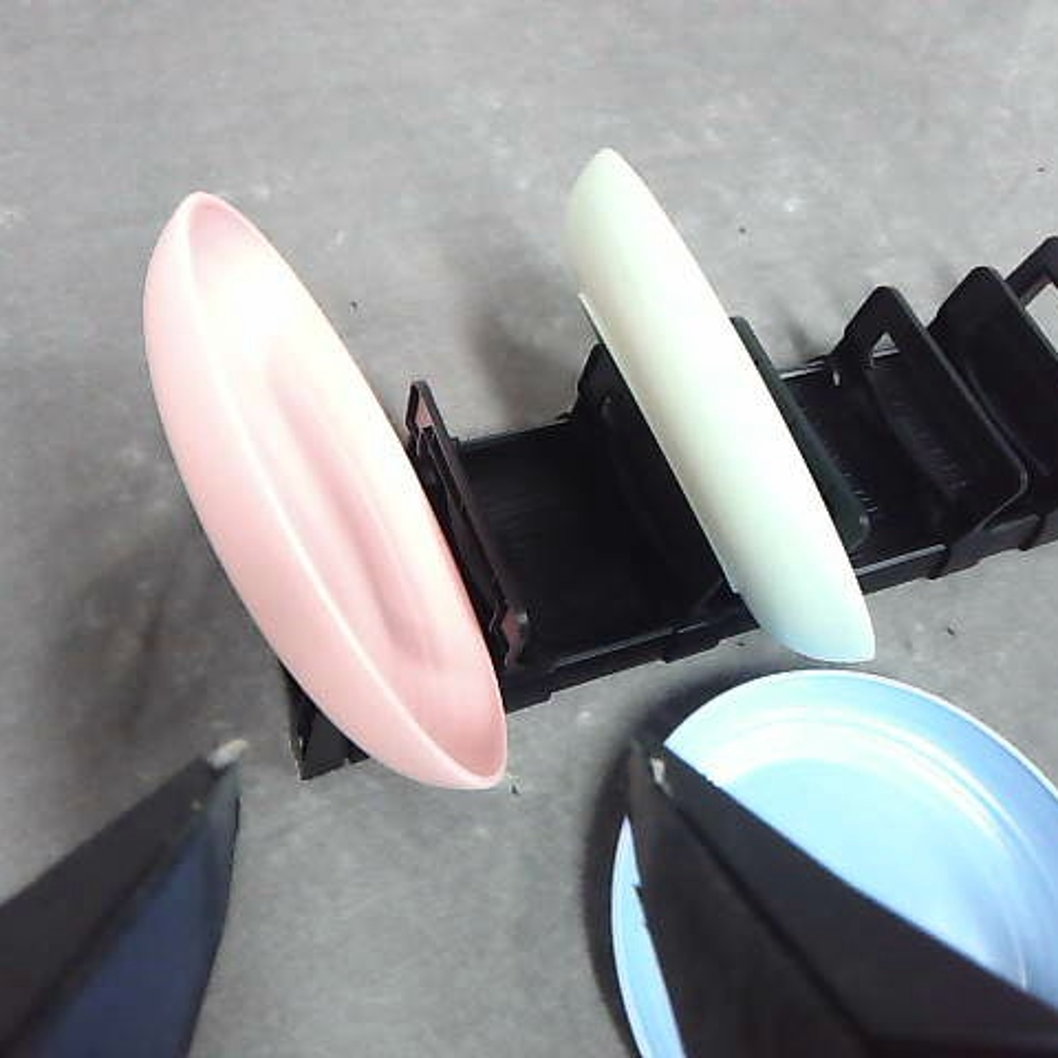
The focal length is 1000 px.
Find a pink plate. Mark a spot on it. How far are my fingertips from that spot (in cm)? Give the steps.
Where the fingertips would meet: at (443, 770), depth ≈ 12.3 cm
Pink plate: at (258, 490), depth ≈ 22.1 cm
Forward = object depth − fingertip depth = 22.1 − 12.3 = 9.8 cm
Right of the fingertips ≈ -4.0 cm
Down from the fingertips ≈ -3.8 cm
Straight-line distance = √(forward² + right² + down²) = √(9.8² + (-4.0)² + (-3.8)²) = 11.2 cm
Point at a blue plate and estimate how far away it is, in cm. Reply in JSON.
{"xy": [862, 765], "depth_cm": 40.6}
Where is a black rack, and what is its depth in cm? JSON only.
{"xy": [955, 441], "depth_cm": 43.2}
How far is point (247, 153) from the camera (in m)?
0.520
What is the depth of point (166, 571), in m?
0.401
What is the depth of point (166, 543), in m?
0.407
